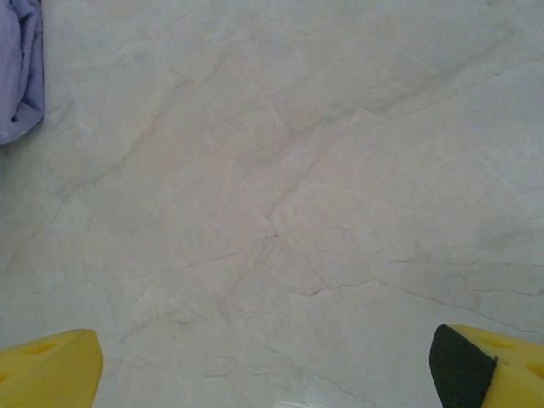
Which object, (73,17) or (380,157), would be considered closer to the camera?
(380,157)

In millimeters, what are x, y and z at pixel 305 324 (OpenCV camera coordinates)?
(25, 90, 270)

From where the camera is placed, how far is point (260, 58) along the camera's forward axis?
0.310 meters

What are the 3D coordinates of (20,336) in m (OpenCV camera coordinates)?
(-0.356, 0.188, 0.492)

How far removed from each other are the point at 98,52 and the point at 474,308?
473 mm

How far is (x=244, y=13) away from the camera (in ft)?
1.062

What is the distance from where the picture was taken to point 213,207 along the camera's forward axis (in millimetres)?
325

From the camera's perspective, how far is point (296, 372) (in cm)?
27.0

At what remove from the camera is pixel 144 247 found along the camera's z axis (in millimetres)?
368

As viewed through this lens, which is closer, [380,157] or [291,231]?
[380,157]

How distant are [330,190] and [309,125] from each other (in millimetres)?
54

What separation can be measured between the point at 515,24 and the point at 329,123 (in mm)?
123

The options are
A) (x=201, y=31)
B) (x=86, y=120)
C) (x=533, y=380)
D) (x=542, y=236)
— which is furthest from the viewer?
(x=86, y=120)

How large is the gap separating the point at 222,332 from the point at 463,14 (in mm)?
292

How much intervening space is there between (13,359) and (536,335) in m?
0.239

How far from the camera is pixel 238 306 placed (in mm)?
302

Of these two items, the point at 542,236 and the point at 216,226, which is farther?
the point at 216,226

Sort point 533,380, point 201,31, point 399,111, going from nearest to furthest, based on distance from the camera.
point 533,380 < point 399,111 < point 201,31

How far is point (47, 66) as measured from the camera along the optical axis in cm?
50.6

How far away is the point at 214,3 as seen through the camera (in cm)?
34.4

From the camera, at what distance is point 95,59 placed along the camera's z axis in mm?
444

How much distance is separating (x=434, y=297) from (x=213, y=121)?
0.760ft

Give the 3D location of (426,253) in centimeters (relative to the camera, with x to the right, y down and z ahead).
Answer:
(9.8, 3.2, 23.1)
